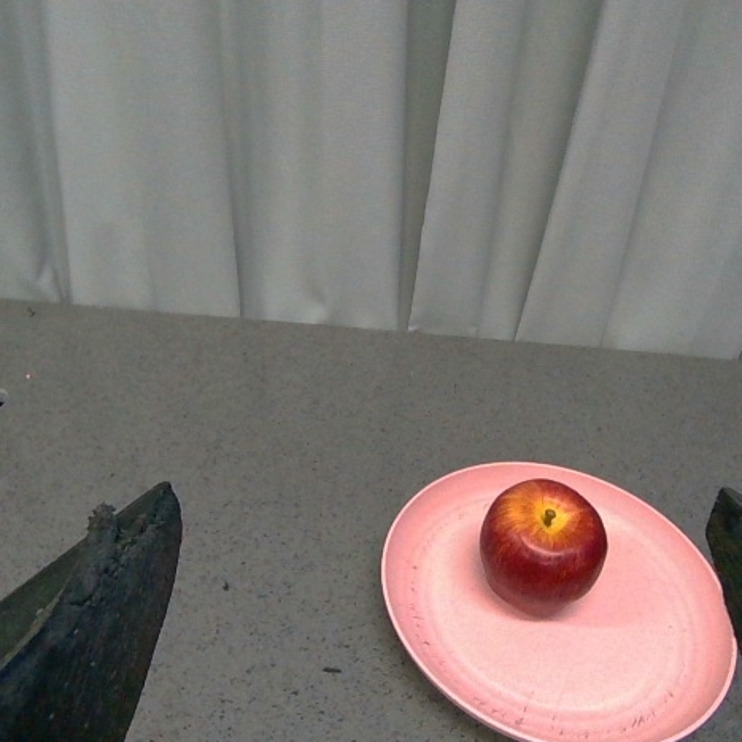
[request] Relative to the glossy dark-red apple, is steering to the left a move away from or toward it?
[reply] away from
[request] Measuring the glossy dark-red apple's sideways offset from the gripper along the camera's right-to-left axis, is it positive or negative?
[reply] negative
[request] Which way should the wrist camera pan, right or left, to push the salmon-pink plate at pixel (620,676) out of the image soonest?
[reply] left
